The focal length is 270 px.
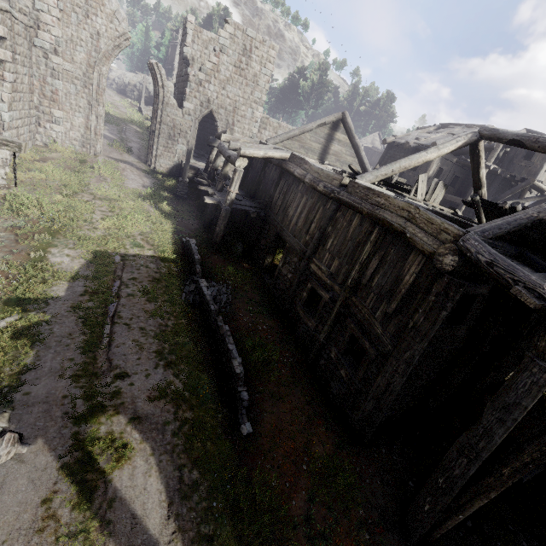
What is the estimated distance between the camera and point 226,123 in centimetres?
2175

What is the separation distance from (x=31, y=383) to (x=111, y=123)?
29.8 metres

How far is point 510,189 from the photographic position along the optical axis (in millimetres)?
20531

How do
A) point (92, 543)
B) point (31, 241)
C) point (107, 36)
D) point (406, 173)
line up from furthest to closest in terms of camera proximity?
1. point (406, 173)
2. point (107, 36)
3. point (31, 241)
4. point (92, 543)

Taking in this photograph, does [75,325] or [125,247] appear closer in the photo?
[75,325]

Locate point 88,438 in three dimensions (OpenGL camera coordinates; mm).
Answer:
(-3600, -3217, -5320)

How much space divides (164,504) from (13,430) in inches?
122

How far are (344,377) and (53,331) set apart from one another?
26.1 feet

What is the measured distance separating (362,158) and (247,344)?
14.2 meters

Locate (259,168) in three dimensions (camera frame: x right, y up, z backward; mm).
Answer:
(-761, 6011, -15703)

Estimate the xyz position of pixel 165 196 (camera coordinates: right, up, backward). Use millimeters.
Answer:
(-6967, 4929, -17625)

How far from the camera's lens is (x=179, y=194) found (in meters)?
18.2

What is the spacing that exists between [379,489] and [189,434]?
4747 millimetres

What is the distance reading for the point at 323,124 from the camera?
56.6ft

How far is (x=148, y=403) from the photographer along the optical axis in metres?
6.31

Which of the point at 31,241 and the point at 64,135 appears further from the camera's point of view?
the point at 64,135

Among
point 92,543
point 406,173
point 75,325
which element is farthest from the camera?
point 406,173

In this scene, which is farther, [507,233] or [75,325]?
[75,325]

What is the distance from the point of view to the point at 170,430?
5953 mm

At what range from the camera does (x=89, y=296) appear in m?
8.47

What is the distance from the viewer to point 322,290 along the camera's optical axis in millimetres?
9328

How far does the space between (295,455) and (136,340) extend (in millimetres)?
5165

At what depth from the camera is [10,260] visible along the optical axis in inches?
339
